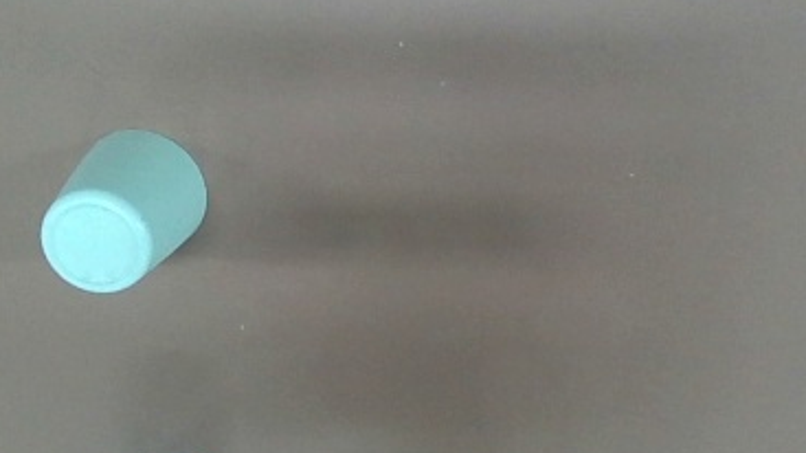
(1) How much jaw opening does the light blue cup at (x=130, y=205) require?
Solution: Roughly 2.6 inches.
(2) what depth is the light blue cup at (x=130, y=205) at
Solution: Roughly 16.3 inches from the viewpoint.
